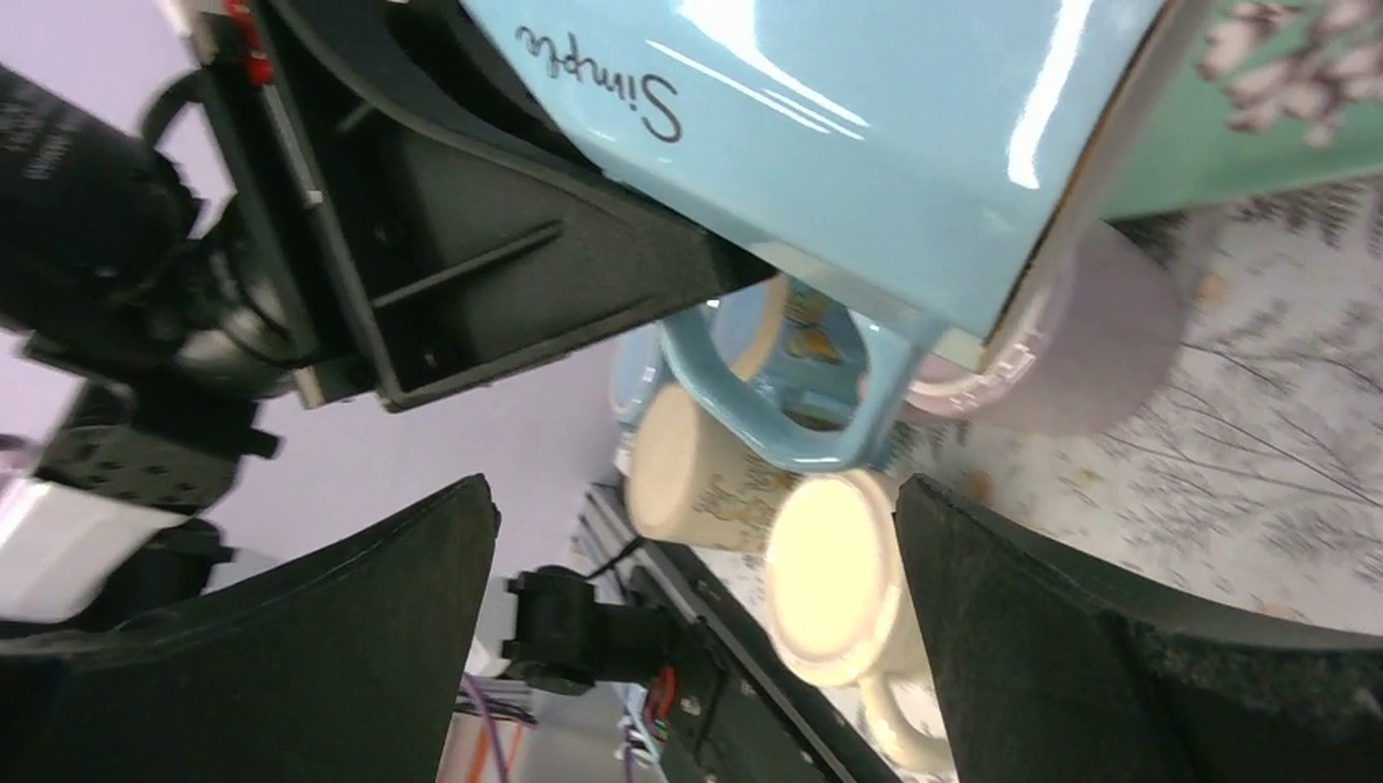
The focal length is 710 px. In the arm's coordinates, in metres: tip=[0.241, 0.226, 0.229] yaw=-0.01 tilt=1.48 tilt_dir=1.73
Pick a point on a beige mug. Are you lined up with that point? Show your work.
Beige mug: pixel (842, 619)
Spot straight below the gripper: (1263, 603)
Offset right in the image: about -0.123 m
Offset up in the image: about 0.010 m (as if seen from straight overhead; perspective puts the point's pixel below the landing spot)
Image right, in the arm's axes = (cos(yaw), sin(yaw)) = (cos(-0.01), sin(-0.01)) = (1.000, -0.010)
Image up, in the arm's axes = (-sin(yaw), cos(yaw)) = (0.010, 1.000)
Move = offset right * image right + offset up * image up = -0.123 * (1.000, -0.010) + 0.010 * (0.010, 1.000) = (-0.123, 0.011) m
Goal = tip + move = (0.241, 0.226) + (-0.123, 0.011) = (0.118, 0.237) m
Distance to move = sqrt((-0.123)^2 + 0.011^2) = 0.123 m
Lined up (within 0.02 m)? 0.123 >= 0.02, so no
